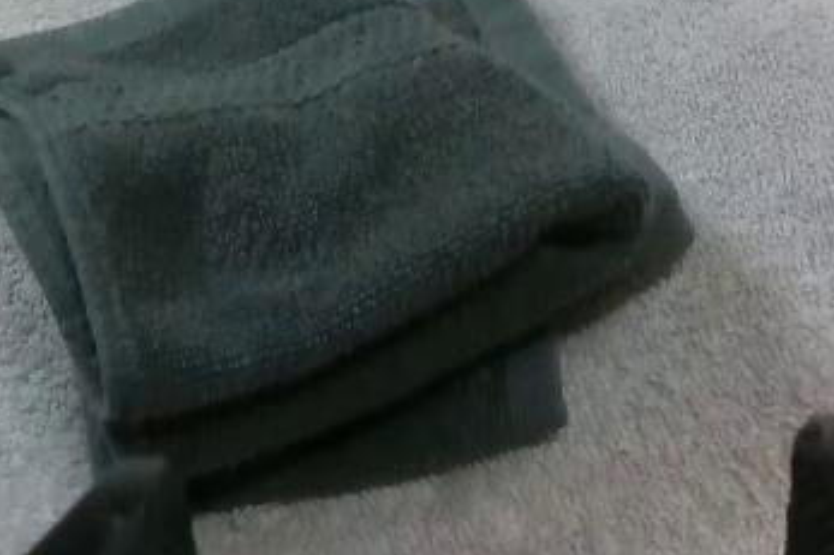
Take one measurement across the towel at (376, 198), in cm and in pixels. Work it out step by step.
True size ~ 14.1 cm
Endpoints: (52, 304), (608, 124)
Size in pixels = sqrt((608 - 52)**2 + (304 - 124)**2) = 584 px
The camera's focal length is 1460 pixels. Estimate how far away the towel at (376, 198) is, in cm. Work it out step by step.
Depth = focal length * true size / size in pixels = 1460 * 14.1 / 584 = 35.2 cm
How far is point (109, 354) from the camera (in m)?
0.33
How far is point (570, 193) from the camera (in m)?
0.34
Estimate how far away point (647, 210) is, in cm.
35.0
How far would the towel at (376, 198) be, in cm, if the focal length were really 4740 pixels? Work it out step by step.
Depth = focal length * true size / size in pixels = 4740 * 14.1 / 584 = 114.4 cm
